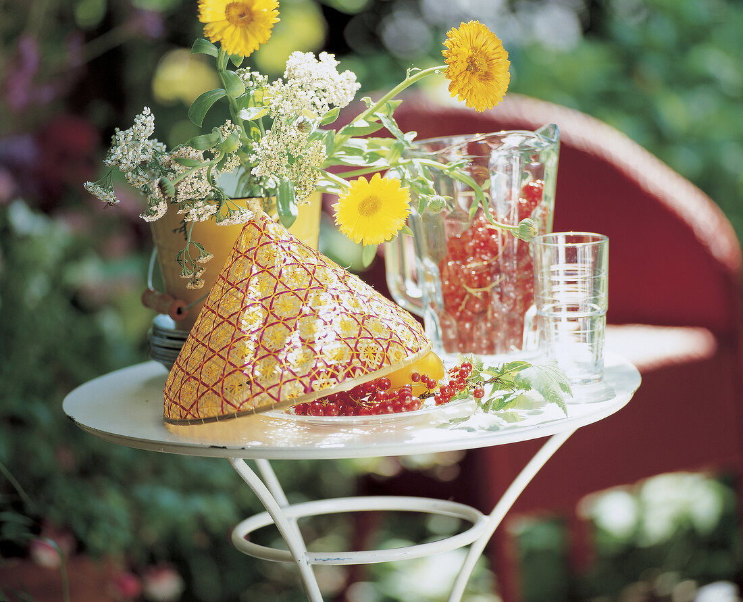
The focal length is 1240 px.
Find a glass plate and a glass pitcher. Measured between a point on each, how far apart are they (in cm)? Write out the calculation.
Glass plate: at (372, 418), depth ~ 119.3 cm
Glass pitcher: at (472, 249), depth ~ 141.5 cm
Offset in the image plane ~ 20.6 cm
Depth offset = 141.5 - 119.3 = 22.2 cm
Total distance = sqrt(offset in the image plane**2 + depth offset**2) = sqrt(20.6**2 + 22.2**2) = 30.3 cm
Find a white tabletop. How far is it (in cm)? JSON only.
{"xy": [327, 438], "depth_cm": 115.1}
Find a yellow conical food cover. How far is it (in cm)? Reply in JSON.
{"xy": [284, 332], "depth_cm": 118.3}
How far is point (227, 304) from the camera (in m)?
1.217
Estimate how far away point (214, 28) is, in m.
1.209
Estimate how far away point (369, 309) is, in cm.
123.2
